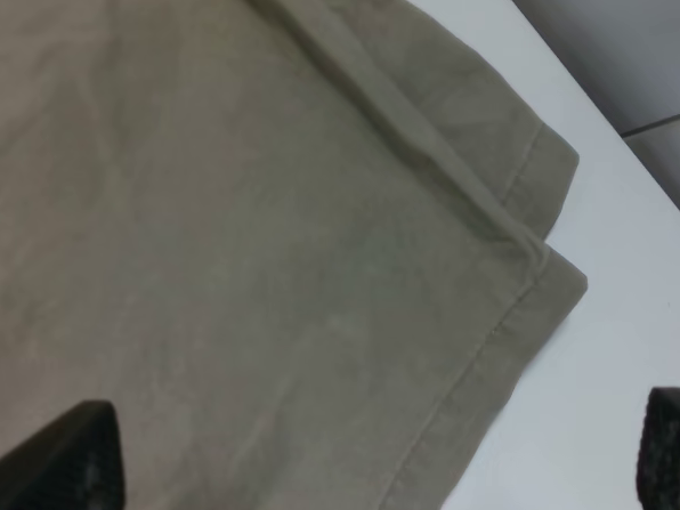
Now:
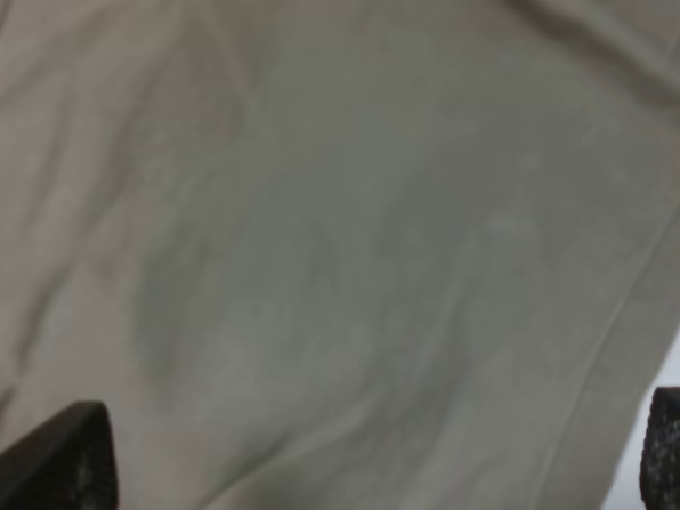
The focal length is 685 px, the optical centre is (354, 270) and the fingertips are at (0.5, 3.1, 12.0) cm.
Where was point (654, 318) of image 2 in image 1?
[461, 430]
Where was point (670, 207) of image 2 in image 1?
[485, 330]
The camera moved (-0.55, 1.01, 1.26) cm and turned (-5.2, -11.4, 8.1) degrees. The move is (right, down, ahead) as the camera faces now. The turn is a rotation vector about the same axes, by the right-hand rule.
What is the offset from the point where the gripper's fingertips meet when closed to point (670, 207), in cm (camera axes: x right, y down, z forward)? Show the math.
Same point in image 1: (485, 330)
Lens distortion: small, but the shift is too small to rely on once the turn is undone
Estimated depth ≈ 24.0 cm
Right of the camera ≈ 10.9 cm
Down from the camera ≈ -2.2 cm
From the fingertips = (right, down, depth) - fingertips = (10.9, -2.2, 24.0) - (0.5, 3.1, 12.0) = (10.4, -5.3, 12.0) cm
If I closed now, would that point be between the fingertips? no
